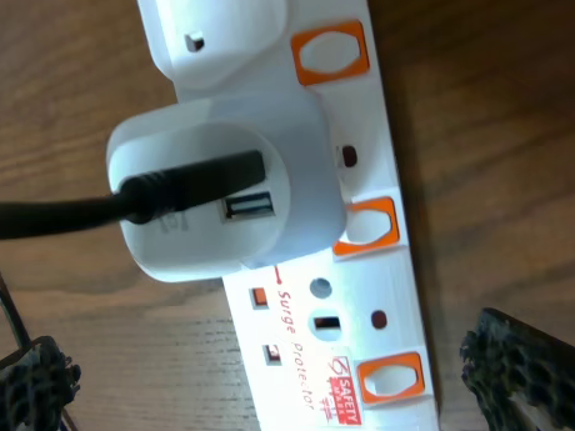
* **tool tip to the white adapter at pixel (276, 222):** 3.3 centimeters
